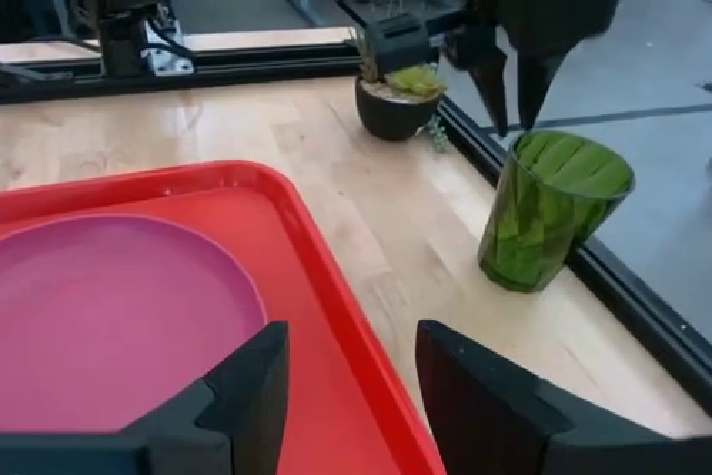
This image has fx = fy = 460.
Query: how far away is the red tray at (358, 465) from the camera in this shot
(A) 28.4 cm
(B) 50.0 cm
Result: A
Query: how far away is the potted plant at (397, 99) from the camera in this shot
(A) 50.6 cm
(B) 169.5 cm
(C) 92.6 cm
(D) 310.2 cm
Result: A
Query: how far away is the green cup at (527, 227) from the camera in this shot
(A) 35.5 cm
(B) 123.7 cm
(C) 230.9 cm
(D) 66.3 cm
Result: A
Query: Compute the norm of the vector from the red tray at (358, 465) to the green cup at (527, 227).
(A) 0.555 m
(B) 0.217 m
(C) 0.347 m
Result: B
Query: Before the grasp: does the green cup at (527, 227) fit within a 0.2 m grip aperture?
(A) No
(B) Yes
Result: B
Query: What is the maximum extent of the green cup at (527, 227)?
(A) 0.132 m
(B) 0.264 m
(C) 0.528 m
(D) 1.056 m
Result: A
